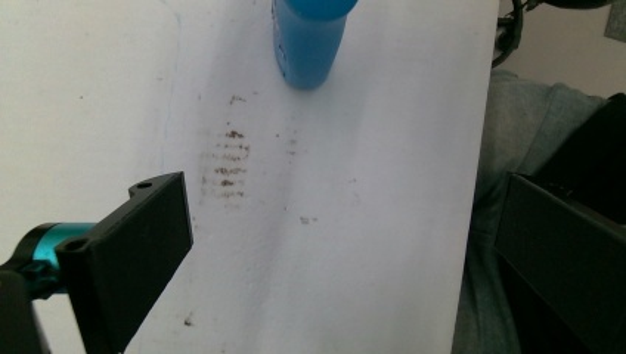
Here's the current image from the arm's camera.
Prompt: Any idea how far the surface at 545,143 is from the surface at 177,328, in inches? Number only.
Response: 17.5

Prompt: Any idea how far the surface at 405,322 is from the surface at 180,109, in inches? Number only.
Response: 11.6

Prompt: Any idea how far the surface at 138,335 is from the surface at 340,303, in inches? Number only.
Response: 7.4

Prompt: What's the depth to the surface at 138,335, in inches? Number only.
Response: 11.5

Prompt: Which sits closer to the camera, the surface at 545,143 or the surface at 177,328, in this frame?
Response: surface at 177,328

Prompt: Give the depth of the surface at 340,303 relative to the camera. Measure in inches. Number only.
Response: 12.0

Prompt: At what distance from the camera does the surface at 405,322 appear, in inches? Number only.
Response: 12.1

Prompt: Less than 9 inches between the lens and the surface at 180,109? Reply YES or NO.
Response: NO

